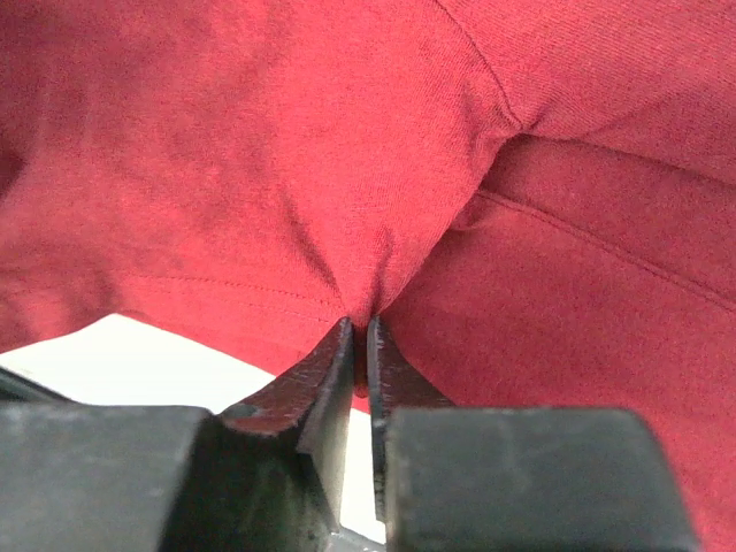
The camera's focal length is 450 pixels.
Q1. left or right of the gripper, the cloth located at [501, 177]?
A1. right

Q2. How far must you still advance to be level with the cloth located at [501, 177], in inches? Digits only.
A2. 1

